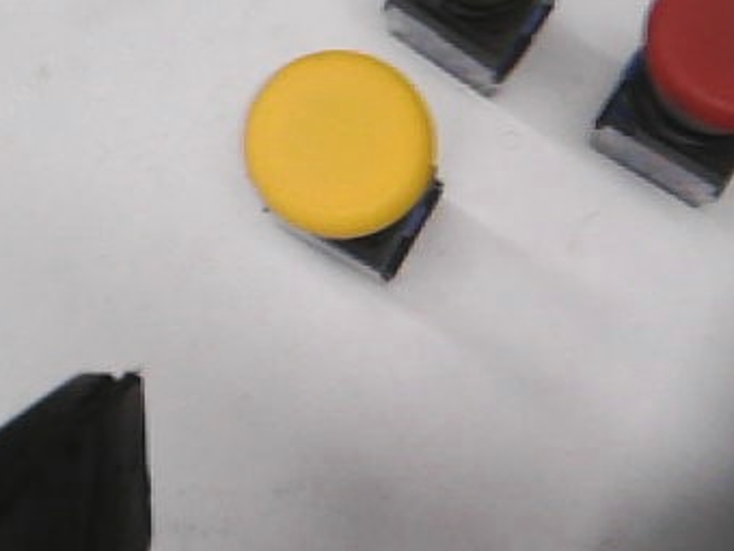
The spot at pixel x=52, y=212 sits 0.285 meters from the camera.
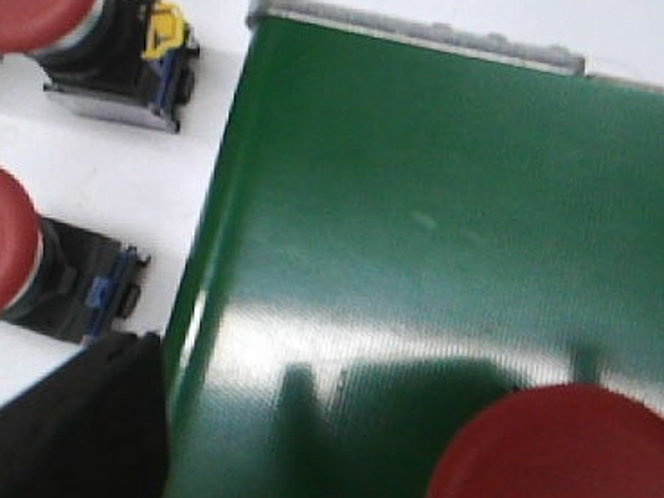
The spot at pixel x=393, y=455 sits 0.185 meters from the camera.
